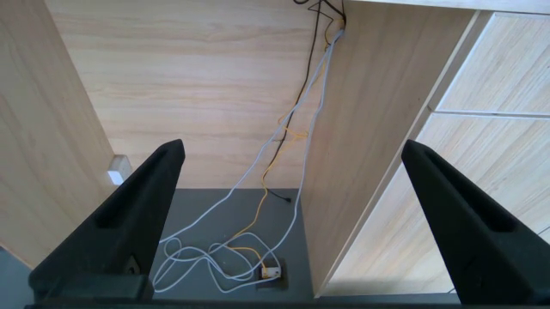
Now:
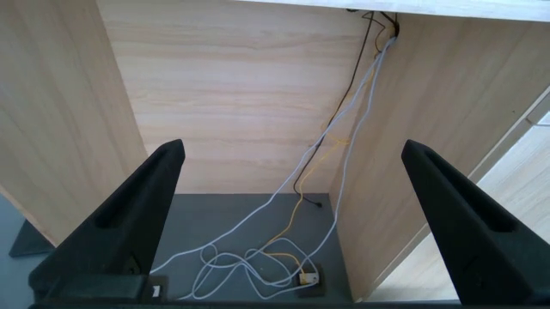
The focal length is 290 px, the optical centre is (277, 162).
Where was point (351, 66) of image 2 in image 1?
[305, 59]
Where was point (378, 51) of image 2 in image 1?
[328, 44]
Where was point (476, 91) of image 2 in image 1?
[395, 80]
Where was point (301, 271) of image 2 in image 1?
[262, 265]
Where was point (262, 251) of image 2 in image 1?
[226, 245]
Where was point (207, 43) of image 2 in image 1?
[157, 36]
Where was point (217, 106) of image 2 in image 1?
[176, 99]
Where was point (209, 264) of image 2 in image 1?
[171, 258]
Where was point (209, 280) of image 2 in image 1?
[170, 273]
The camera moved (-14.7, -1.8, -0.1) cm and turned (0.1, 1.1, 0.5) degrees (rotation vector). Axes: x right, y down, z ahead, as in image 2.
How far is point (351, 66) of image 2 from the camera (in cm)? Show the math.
Same point in image 1: (305, 59)
Lens distortion: small
Without the rotation = (305, 59) rotated by (-0.1, -1.1, -0.5) degrees = (298, 60)
Disparity in x = 298 - 351 = -53 px
Pixels from centre = 298 - 277 = 21 px
Depth = (focal length * move right - pixels from centre * move ahead) / disparity = (290 * (-14.7) - 21 * (-0.1)) / (-53) = (-4263 - (-2.1)) / (-53) = -4260.9 / (-53) = 80.4 cm
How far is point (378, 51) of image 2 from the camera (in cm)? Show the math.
Same point in image 1: (328, 44)
Lens distortion: small
Without the rotation = (328, 44) rotated by (-0.1, -1.1, -0.5) degrees = (321, 45)
Disparity in x = 321 - 378 = -57 px
Pixels from centre = 321 - 277 = 44 px
Depth = (focal length * move right - pixels from centre * move ahead) / disparity = (290 * (-14.7) - 44 * (-0.1)) / (-57) = (-4263 - (-4.4)) / (-57) = -4258.6 / (-57) = 74.7 cm
